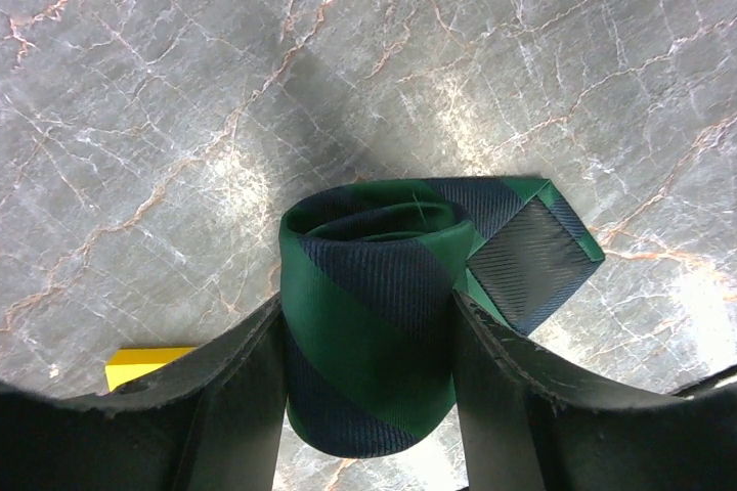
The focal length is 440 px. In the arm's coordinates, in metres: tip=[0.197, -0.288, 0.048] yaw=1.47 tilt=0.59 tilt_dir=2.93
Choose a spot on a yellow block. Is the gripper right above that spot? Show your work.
Yellow block: pixel (133, 362)
Going straight down, the gripper lands at: (371, 302)
Gap right in the picture ≈ -0.098 m
Gap up in the picture ≈ -0.037 m
Picture right, in the arm's axes = (cos(yaw), sin(yaw)) = (cos(1.47), sin(1.47)) = (0.101, 0.995)
Picture up, in the arm's axes = (-sin(yaw), cos(yaw)) = (-0.995, 0.101)
Move = gap right × picture right + gap up × picture up = -0.098 × (0.101, 0.995) + (-0.037) × (-0.995, 0.101) = (0.027, -0.101) m
Goal = tip + move = (0.197, -0.288) + (0.027, -0.101) = (0.224, -0.389) m
Length of the move = √(0.027² + (-0.101)²) = 0.105 m
Lined up (within 0.02 m)? 0.105 ≥ 0.02, so no
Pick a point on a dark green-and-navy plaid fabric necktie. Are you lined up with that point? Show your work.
Dark green-and-navy plaid fabric necktie: pixel (378, 312)
Going straight down, the gripper lands at: (371, 302)
Gap right in the picture ≈ 0.000 m
Gap up in the picture ≈ 0.014 m, after correcting for the viewing angle (in raw pixels, the point is below the landing spot)
Picture right, in the arm's axes = (cos(yaw), sin(yaw)) = (cos(1.47), sin(1.47)) = (0.101, 0.995)
Picture up, in the arm's axes = (-sin(yaw), cos(yaw)) = (-0.995, 0.101)
Move = gap right × picture right + gap up × picture up = 0.000 × (0.101, 0.995) + 0.014 × (-0.995, 0.101) = (-0.014, 0.001) m
Goal = tip + move = (0.197, -0.288) + (-0.014, 0.001) = (0.183, -0.287) m
Length of the move = √((-0.014)² + 0.001²) = 0.014 m
Lined up (within 0.02 m)? 0.014 < 0.02, so yes
